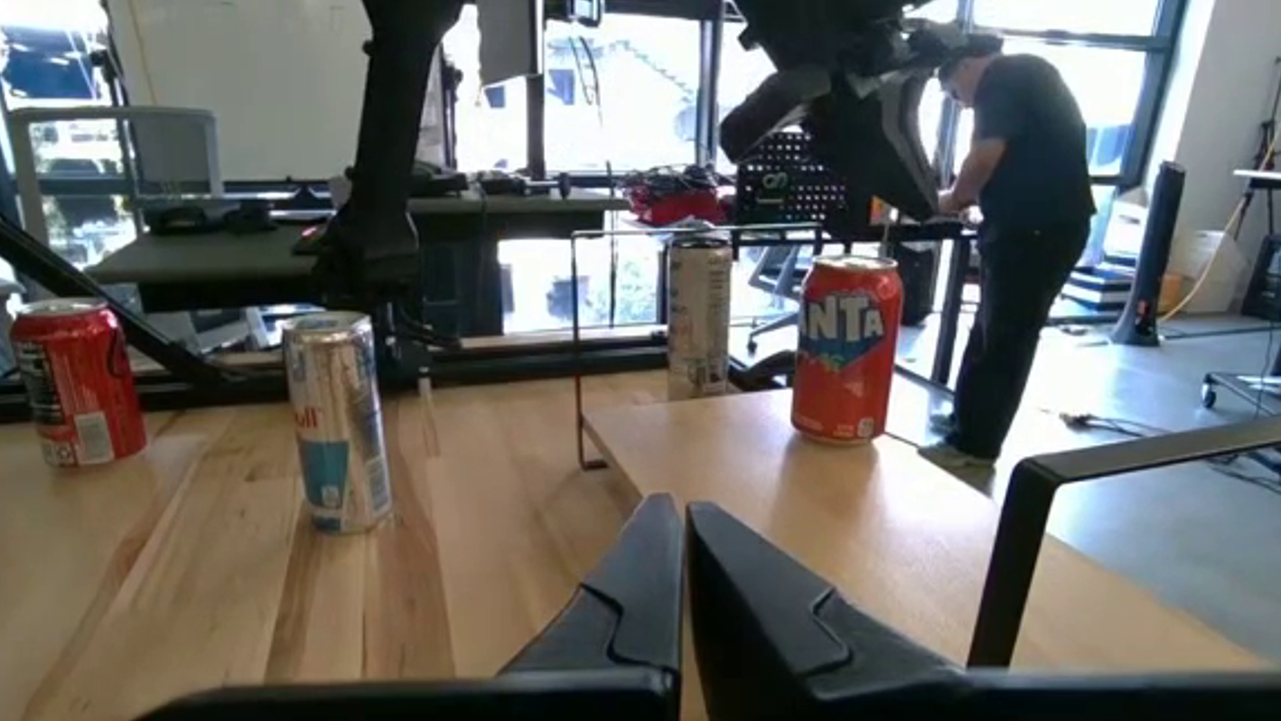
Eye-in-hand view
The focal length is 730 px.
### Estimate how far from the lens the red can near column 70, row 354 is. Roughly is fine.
20in

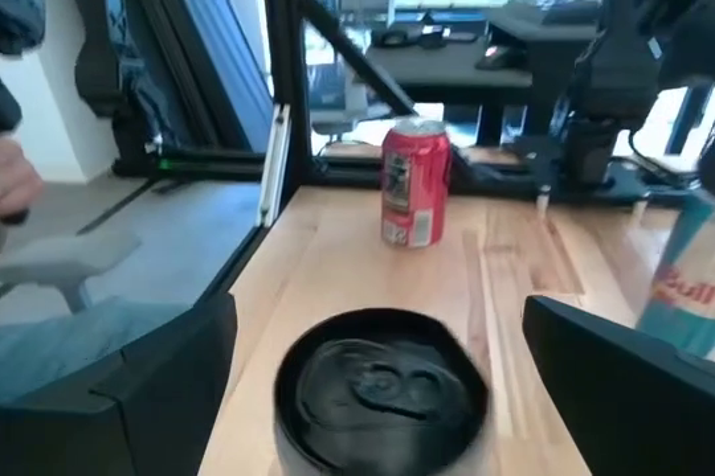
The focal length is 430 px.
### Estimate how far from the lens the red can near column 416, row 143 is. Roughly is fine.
15in

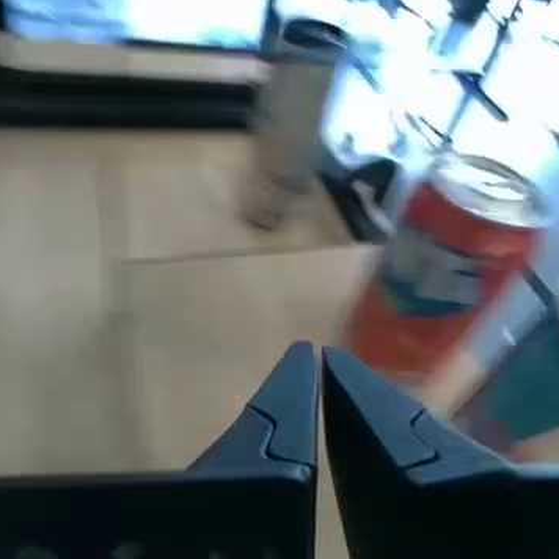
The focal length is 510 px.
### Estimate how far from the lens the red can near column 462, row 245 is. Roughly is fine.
9in

